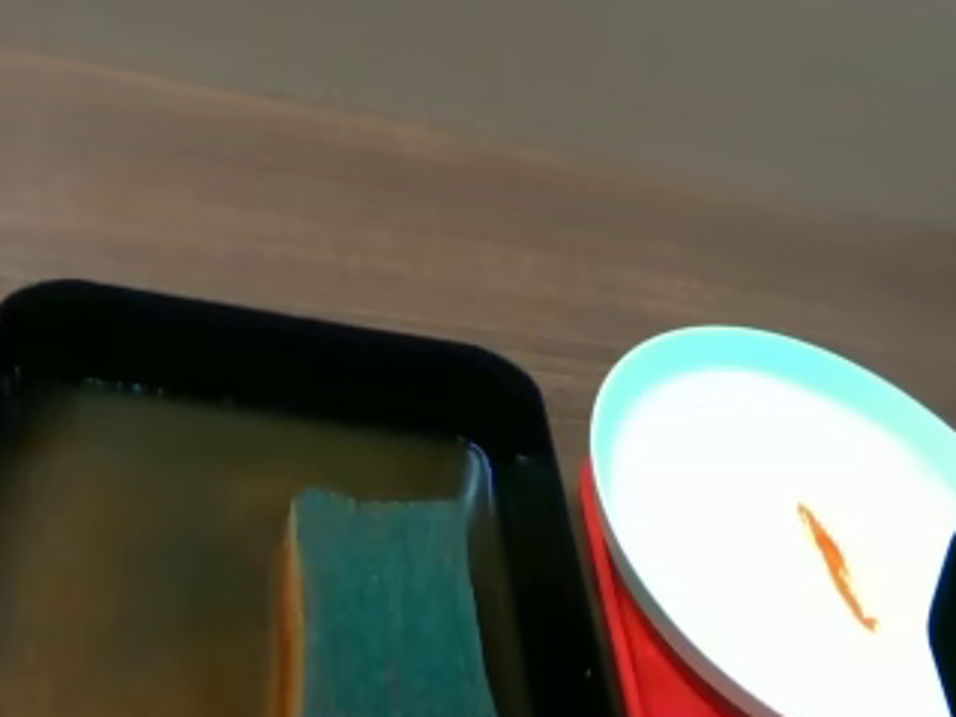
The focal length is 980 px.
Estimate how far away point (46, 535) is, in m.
0.29
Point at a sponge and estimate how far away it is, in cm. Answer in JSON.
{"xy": [385, 709], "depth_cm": 23.8}
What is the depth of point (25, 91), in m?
0.53
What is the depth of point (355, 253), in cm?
47.2
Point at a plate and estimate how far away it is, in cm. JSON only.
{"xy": [786, 469], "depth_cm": 38.2}
